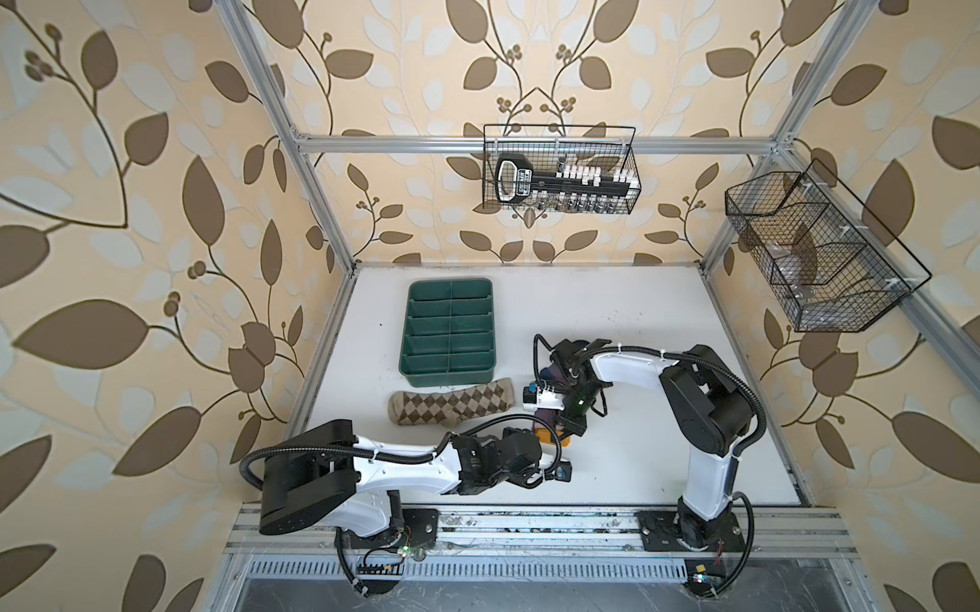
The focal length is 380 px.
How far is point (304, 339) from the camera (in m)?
1.018
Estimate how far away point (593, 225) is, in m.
1.141
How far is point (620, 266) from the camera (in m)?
1.237
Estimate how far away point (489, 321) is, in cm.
100.7
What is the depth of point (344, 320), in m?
1.108
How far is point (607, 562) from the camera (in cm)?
71.7
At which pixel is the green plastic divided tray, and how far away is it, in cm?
(448, 338), 97.0 cm
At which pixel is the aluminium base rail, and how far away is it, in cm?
(418, 544), 73.2 cm
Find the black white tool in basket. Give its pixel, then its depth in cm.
(516, 181), 85.1 cm
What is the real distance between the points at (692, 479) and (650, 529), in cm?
20.1
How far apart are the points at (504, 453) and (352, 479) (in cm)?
25.4
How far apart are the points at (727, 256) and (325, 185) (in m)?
1.220
